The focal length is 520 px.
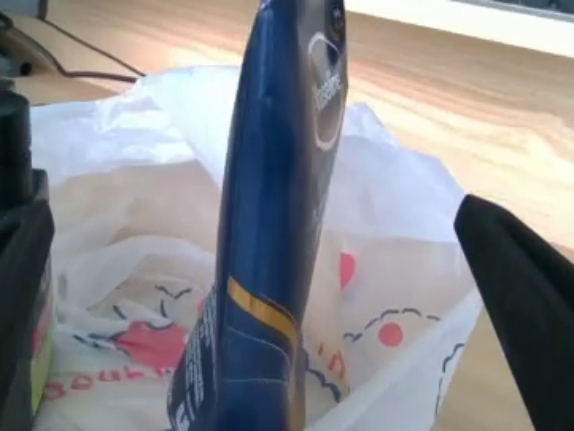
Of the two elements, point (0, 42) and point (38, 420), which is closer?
point (38, 420)

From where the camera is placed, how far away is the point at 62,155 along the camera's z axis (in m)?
0.285

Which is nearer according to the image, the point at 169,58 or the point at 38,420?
the point at 38,420

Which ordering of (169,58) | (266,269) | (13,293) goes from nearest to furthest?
(13,293) → (266,269) → (169,58)

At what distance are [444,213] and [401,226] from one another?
0.019m

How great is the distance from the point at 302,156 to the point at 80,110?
20.6 centimetres

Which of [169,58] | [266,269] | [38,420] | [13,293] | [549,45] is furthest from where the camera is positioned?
[169,58]

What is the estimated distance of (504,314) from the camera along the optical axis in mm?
107

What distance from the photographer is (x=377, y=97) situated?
505 mm

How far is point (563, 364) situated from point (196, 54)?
0.502m

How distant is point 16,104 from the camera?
172 millimetres

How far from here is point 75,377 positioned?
24.1 centimetres

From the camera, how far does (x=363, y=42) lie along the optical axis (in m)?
0.489

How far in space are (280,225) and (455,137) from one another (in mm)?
395

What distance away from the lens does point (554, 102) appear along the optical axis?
45.6cm

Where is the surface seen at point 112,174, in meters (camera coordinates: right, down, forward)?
(-0.105, -0.024, 0.298)

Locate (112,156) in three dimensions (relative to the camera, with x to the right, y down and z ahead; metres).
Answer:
(-0.104, -0.034, 0.295)

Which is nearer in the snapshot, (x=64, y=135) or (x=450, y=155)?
(x=64, y=135)

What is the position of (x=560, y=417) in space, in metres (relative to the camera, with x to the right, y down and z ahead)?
(0.045, 0.034, 0.090)

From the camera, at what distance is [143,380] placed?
9.72 inches

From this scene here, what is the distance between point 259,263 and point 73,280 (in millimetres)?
196

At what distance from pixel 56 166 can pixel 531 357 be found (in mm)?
261

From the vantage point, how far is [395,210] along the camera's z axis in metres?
0.246
